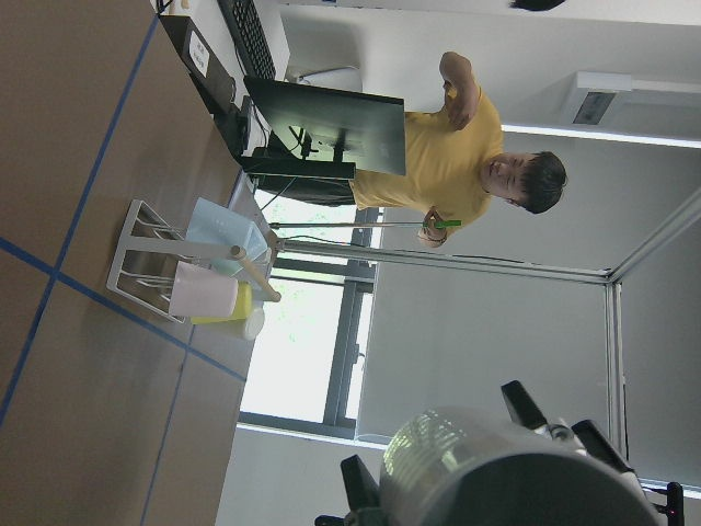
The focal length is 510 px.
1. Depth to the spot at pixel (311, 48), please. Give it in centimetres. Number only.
247.0
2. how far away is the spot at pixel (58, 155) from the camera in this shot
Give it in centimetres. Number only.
56.6
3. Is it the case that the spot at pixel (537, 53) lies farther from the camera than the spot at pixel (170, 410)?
yes
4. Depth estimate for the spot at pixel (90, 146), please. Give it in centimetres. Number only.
61.8
